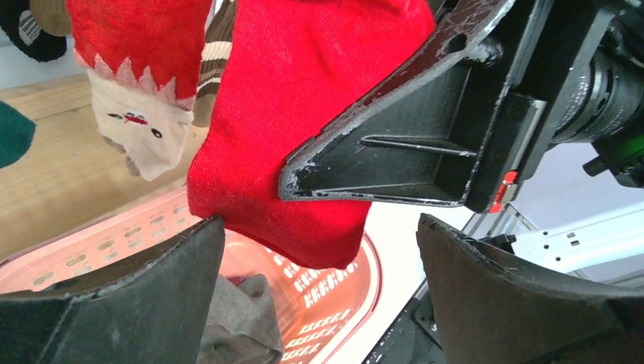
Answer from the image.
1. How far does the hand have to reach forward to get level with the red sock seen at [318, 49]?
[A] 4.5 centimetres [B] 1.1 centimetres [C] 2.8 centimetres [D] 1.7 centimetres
[C] 2.8 centimetres
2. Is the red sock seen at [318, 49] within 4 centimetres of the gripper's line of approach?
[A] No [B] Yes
[A] No
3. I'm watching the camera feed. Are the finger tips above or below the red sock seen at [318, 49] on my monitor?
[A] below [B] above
[A] below
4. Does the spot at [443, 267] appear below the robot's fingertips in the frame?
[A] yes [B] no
[A] yes
